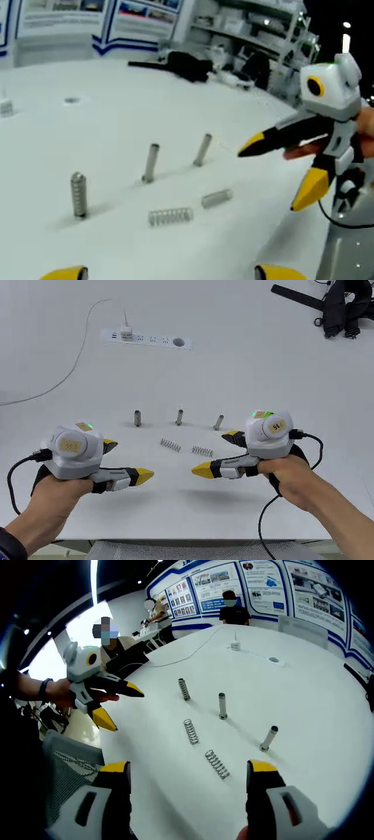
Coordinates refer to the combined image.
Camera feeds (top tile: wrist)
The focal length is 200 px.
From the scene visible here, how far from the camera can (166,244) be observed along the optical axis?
191 millimetres

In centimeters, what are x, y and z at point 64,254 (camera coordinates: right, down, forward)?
(-11.5, 10.5, 14.0)

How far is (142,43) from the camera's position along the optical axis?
7.563 feet

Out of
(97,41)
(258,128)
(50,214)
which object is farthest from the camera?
(97,41)

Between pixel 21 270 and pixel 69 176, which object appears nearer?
pixel 21 270

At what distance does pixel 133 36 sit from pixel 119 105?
2.121 meters

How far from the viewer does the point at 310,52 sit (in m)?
2.715

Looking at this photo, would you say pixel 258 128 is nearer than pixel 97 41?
Yes

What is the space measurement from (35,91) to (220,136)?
520 millimetres

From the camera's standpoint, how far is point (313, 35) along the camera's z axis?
2.595 meters

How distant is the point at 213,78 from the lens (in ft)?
4.075

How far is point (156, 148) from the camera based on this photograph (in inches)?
9.55

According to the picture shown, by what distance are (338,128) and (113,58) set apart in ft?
7.910

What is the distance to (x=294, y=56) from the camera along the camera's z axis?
108.93 inches

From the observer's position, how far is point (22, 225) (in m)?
0.144

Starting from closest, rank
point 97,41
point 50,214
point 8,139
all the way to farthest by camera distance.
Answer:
point 50,214
point 8,139
point 97,41

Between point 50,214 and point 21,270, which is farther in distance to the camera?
point 50,214

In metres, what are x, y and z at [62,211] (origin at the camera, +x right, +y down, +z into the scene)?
(-0.139, 0.075, 0.181)

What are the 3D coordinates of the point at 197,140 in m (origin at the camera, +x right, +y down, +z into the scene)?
(0.022, 0.001, 0.421)

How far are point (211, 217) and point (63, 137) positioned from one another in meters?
0.271

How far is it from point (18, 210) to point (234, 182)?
1.055ft

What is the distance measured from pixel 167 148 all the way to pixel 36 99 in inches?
14.28

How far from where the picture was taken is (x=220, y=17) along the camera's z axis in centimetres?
247.0
